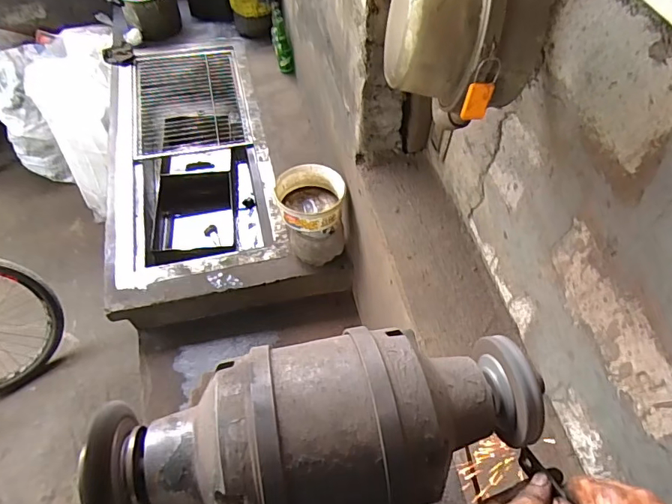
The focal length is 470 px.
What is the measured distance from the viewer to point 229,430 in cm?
35.6

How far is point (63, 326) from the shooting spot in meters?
2.200

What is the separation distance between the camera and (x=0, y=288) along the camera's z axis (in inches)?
88.12

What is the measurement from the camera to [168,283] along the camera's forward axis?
1402 millimetres

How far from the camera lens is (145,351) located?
140.9 cm

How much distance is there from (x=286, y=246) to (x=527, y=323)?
821 mm

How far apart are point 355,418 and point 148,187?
1569mm

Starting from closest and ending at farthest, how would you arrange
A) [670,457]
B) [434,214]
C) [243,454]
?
1. [243,454]
2. [670,457]
3. [434,214]

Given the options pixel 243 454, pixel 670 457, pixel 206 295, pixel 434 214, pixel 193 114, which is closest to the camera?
pixel 243 454

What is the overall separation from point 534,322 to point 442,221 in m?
0.311

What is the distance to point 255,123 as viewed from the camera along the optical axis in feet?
5.961

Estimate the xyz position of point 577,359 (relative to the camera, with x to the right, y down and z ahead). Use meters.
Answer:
(0.379, 0.169, 0.733)

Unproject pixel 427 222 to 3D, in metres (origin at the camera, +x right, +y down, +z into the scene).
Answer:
(0.206, -0.067, 1.055)

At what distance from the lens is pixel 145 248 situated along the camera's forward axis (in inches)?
59.68

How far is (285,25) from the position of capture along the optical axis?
187.0 cm

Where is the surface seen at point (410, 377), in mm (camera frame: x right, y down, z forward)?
(61, 103, 383)

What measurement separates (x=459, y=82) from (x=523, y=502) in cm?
42.1

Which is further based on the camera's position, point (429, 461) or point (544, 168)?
point (544, 168)

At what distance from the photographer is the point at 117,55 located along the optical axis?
1981mm

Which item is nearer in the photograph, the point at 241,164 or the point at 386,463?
the point at 386,463

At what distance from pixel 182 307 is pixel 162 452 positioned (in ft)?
3.472

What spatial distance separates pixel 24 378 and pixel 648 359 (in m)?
2.400

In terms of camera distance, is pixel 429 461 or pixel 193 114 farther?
pixel 193 114
